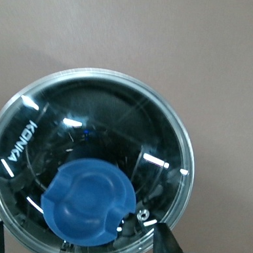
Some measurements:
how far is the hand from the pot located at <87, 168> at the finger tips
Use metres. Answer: It measures 0.039 meters.
